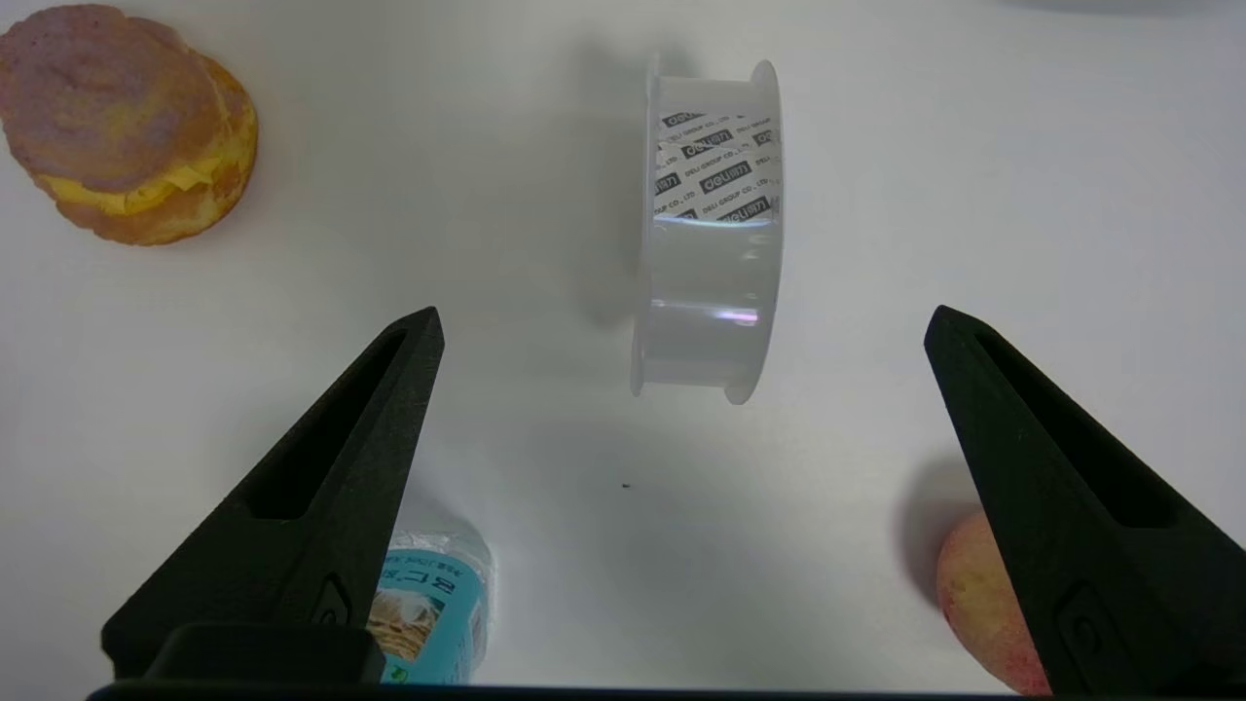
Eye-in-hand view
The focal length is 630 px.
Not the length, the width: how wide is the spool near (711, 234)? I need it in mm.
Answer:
35 mm
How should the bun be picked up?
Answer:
Grip it gently around its sides so that it doesn't get squashed and the filling stays in.
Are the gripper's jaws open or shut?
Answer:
Wide open
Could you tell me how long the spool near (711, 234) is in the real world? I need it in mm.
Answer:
84 mm
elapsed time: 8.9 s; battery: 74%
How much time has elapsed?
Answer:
8.9 seconds have elapsed.
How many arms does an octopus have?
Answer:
An octopus has eight arms.
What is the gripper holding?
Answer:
The gripper isn't holding anything; its jaws are open and empty.
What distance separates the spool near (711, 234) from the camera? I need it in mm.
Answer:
156 mm
